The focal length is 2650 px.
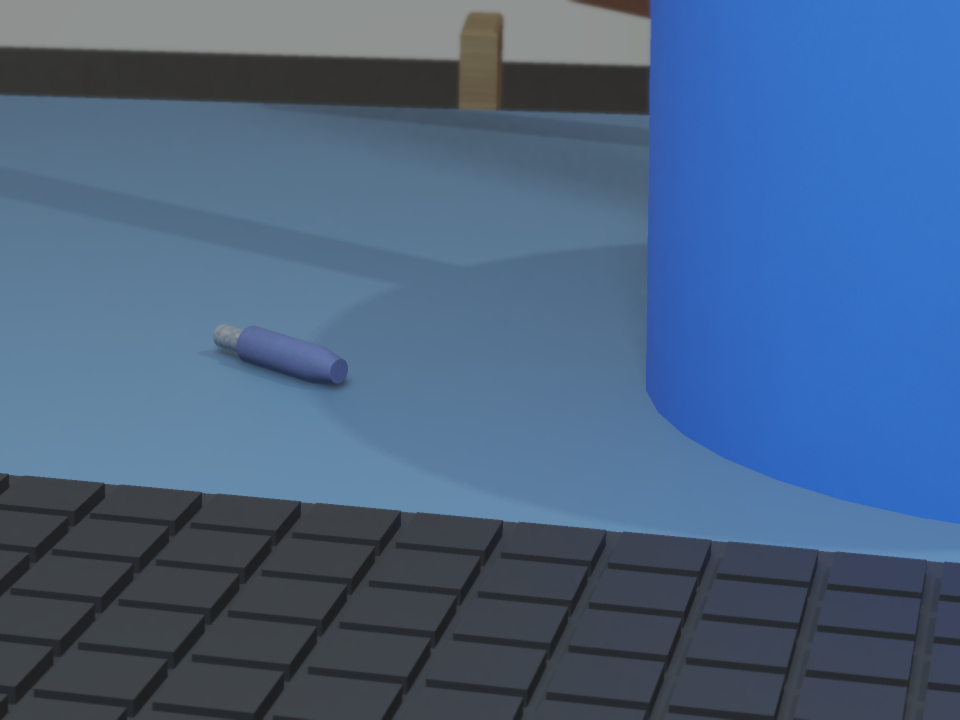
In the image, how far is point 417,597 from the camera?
443 mm

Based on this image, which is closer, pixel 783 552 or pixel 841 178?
pixel 783 552

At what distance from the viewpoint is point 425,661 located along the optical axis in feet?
1.389

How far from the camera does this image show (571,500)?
0.541 metres

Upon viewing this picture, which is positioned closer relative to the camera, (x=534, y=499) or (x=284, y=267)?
(x=534, y=499)

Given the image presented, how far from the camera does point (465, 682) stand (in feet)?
1.343

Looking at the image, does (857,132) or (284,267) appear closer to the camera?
(857,132)

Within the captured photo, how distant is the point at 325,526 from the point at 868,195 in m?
0.131

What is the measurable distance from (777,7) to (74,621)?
0.642 ft

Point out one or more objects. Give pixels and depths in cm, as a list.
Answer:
- plug (283, 354): 61.4 cm

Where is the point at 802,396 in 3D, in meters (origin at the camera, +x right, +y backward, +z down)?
(0.066, -0.545, 0.008)

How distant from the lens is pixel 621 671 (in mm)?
415

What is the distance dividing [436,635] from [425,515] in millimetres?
53

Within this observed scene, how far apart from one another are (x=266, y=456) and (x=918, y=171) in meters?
0.151

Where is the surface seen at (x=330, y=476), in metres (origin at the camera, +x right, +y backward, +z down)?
(-0.031, -0.552, 0.024)

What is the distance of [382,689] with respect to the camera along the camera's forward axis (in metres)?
0.406

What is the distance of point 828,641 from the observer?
428mm

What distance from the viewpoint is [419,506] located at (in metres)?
0.535
